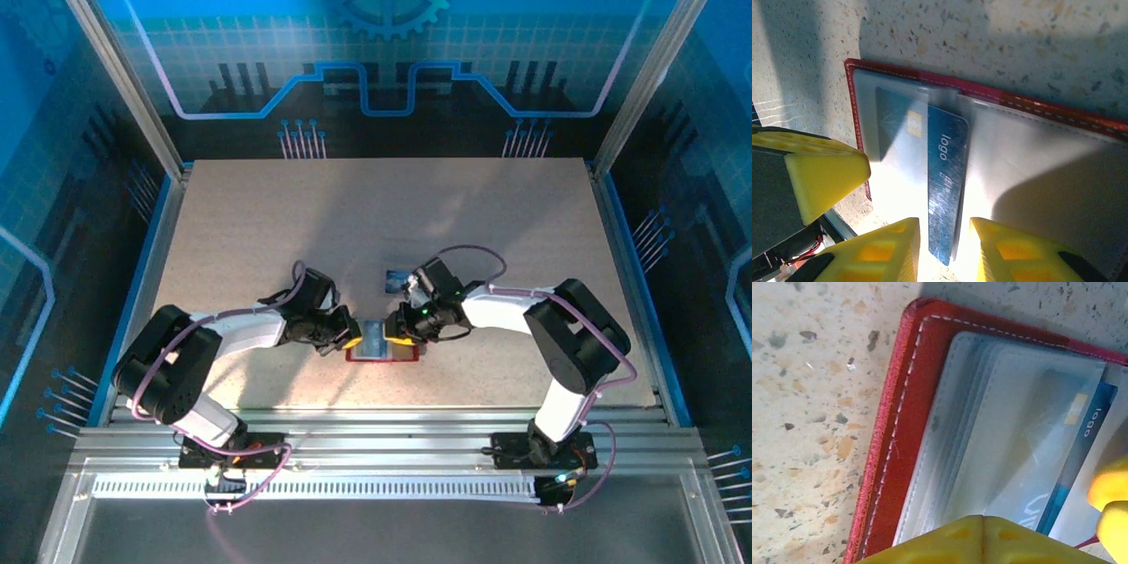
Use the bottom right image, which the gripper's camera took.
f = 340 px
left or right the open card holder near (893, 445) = left
